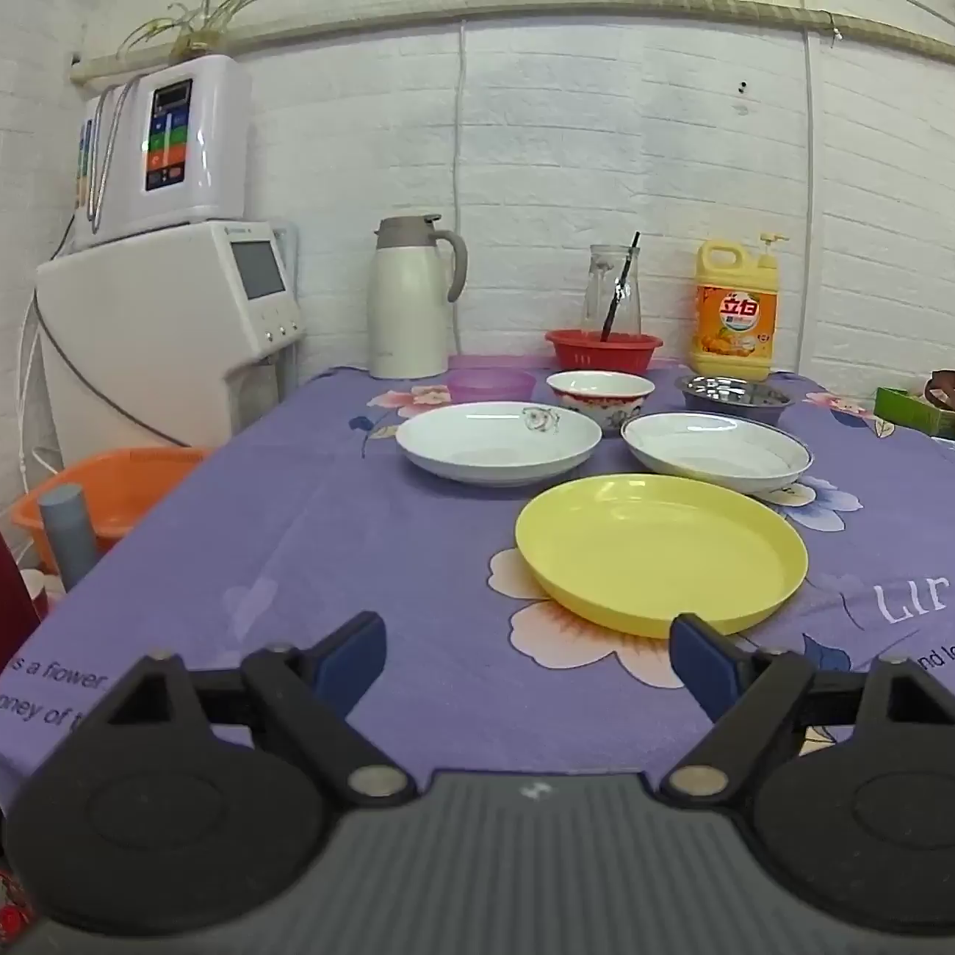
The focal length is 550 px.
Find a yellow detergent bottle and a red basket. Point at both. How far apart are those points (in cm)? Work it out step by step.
Yellow detergent bottle: pixel (737, 293), depth ≈ 83.0 cm
Red basket: pixel (579, 350), depth ≈ 79.0 cm
Offset in the image plane ≈ 29.5 cm
Depth offset = 83.0 - 79.0 = 4.0 cm
Distance = sqrt(offset in the image plane^2 + depth offset^2) = sqrt(29.5^2 + 4.0^2) = 29.8 cm
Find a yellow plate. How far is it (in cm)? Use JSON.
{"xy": [632, 552], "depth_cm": 34.4}
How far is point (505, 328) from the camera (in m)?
0.938
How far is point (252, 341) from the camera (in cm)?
68.0
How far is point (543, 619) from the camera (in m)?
0.284
